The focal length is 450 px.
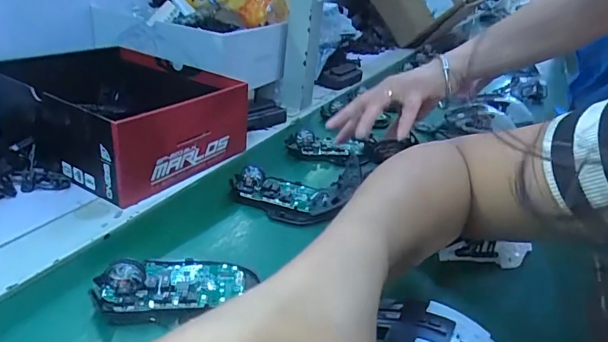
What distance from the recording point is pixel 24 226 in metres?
0.406

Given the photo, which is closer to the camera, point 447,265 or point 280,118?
point 447,265

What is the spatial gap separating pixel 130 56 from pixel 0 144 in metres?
0.213

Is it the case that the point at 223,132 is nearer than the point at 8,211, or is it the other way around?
the point at 8,211

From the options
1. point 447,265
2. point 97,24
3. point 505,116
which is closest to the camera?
point 447,265

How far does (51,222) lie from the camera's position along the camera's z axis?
0.415 m

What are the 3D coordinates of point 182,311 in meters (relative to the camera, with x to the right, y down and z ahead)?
(-0.086, 0.100, 0.321)

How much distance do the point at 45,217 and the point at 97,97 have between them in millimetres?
253

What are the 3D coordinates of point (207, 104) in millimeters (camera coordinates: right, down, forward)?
(-107, -73, 494)

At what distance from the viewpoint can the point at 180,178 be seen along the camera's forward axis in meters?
0.483

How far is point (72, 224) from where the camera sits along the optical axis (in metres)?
0.410

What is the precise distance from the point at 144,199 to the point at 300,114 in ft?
1.030

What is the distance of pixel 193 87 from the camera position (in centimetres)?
58.8

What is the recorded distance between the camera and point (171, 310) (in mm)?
320

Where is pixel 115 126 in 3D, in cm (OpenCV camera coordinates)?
(-16.7, -4.0, 39.6)

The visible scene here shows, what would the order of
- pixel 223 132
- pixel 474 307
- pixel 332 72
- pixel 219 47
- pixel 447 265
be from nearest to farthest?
pixel 474 307 → pixel 447 265 → pixel 223 132 → pixel 219 47 → pixel 332 72

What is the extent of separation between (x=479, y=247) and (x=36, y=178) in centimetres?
43.4

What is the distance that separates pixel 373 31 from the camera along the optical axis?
129.3cm

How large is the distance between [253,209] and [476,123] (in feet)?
1.404

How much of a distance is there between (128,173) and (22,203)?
110 mm

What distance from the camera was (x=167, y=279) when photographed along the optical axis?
0.342 m

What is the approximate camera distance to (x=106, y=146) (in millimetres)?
412

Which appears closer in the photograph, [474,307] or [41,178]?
[474,307]
